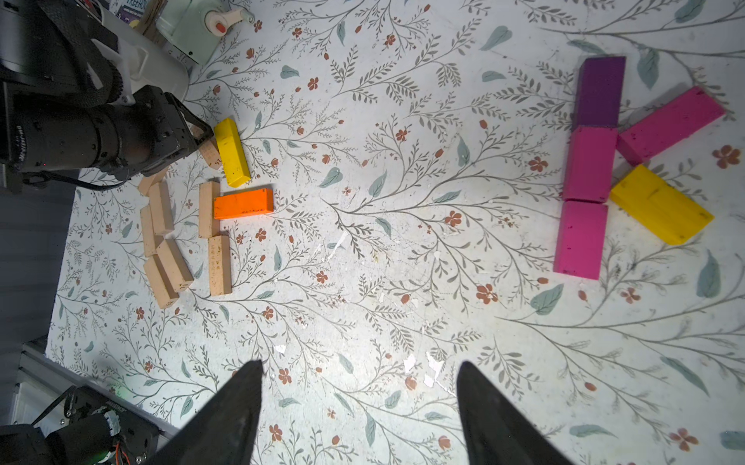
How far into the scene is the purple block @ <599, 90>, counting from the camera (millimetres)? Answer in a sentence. The camera is separated from the purple block @ <599, 90> by 230 millimetres.
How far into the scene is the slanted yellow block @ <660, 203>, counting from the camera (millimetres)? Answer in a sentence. The camera is separated from the slanted yellow block @ <660, 203> by 210 millimetres.
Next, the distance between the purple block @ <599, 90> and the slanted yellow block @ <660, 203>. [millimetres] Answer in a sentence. The purple block @ <599, 90> and the slanted yellow block @ <660, 203> sit about 101 millimetres from each other.
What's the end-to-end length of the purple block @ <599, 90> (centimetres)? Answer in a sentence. The span of the purple block @ <599, 90> along its longest direction is 6 centimetres.
